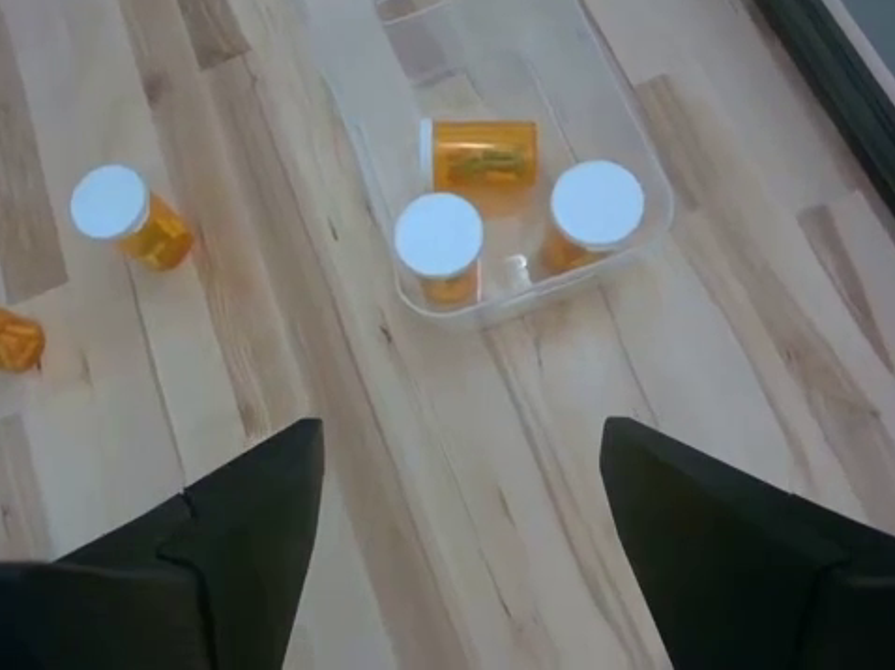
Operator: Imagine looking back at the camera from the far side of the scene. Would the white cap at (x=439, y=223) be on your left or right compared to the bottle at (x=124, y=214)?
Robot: left
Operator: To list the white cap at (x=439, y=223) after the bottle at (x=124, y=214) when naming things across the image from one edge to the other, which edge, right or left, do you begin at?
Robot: left
